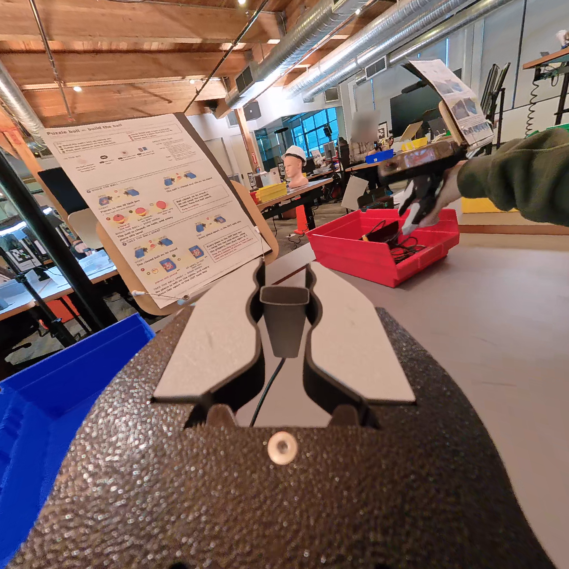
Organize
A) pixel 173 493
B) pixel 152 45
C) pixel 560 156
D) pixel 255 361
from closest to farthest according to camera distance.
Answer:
pixel 173 493 → pixel 255 361 → pixel 560 156 → pixel 152 45

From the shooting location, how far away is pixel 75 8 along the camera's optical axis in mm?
2881

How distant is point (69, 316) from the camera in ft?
8.07

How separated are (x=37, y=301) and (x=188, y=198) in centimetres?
133.0

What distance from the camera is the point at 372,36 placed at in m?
4.85

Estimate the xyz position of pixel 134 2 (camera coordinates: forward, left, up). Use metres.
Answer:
(3.172, 1.995, 3.743)

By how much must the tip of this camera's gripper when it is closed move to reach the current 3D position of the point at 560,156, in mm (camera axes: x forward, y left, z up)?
(153, -343, 148)

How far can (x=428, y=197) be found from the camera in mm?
431

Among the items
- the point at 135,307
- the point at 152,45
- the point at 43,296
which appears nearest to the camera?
the point at 43,296

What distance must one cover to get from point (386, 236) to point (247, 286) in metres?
0.61

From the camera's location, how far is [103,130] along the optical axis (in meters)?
0.53

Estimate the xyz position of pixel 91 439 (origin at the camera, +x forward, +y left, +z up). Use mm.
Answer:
(54, 43, -35)

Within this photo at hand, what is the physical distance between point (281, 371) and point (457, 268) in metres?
0.42

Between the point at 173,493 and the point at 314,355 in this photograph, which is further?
the point at 314,355

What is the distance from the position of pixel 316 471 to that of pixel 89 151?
2.246 ft

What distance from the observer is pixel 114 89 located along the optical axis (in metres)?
4.91

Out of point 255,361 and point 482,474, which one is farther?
point 255,361

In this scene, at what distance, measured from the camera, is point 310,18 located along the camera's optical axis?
342.7cm

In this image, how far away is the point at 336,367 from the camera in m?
0.07

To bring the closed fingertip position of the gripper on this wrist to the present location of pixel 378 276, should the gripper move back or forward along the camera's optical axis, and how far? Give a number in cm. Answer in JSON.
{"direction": "forward", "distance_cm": 36.7}

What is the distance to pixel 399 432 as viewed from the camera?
0.181ft

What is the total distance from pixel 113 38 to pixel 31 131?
232.5cm

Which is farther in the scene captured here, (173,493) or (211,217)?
(211,217)

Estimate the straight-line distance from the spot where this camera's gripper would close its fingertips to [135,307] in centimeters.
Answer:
221.6

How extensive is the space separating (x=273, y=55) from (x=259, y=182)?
2.96 meters

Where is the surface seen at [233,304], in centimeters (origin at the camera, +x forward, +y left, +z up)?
(9.4, 2.0, -0.8)

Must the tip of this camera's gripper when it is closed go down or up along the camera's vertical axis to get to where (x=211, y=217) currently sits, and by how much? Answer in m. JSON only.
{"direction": "up", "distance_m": 0.145}
